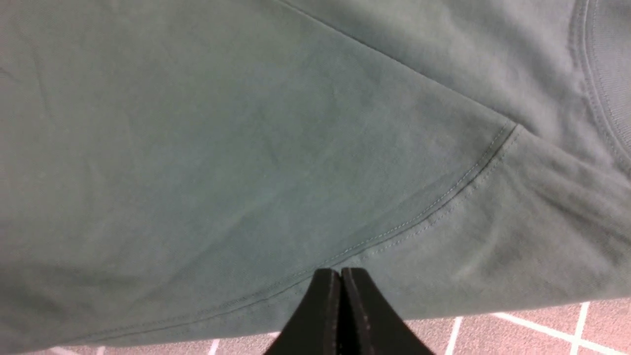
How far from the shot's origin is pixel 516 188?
204 millimetres

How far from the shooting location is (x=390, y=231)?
203mm

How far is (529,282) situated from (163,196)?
168mm

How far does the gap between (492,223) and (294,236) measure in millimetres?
90

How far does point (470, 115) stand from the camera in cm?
21.1

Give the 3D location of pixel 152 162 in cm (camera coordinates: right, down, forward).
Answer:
(-8.3, -1.1, 21.4)

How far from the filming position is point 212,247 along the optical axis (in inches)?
7.96

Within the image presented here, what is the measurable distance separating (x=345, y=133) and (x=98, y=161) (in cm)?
11.9

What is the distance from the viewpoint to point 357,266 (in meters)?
0.199

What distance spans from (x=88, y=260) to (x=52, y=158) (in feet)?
0.179

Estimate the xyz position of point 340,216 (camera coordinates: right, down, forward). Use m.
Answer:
(0.007, 0.014, 0.206)

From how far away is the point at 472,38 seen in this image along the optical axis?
0.716ft

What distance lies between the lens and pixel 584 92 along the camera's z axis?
211mm

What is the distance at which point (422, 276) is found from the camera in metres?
0.197

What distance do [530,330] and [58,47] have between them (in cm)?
26.2

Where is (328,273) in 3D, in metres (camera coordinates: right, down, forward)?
(0.001, 0.022, 0.111)

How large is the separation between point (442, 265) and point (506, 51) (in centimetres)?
10.8

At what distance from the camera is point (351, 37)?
0.726 ft
